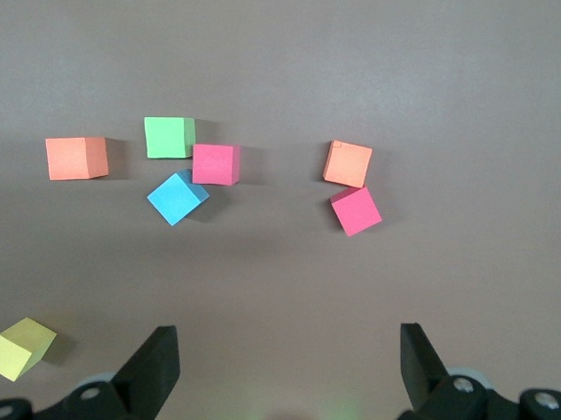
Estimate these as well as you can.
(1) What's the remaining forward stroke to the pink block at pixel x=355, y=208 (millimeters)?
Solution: Approximately 423 mm.
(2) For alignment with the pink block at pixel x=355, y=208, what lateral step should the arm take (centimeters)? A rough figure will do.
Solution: Right: 8 cm.
